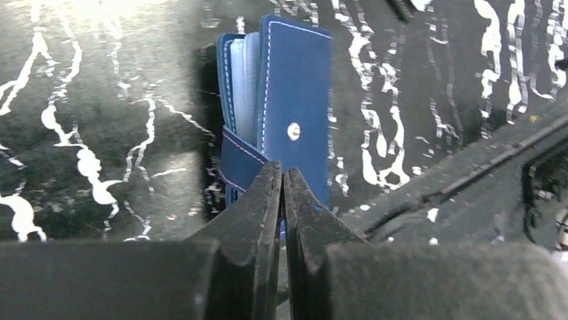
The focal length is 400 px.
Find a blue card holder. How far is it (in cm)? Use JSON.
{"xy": [274, 59], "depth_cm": 17.4}
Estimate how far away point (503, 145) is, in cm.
35.6
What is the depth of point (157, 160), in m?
0.199
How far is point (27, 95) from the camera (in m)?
0.168
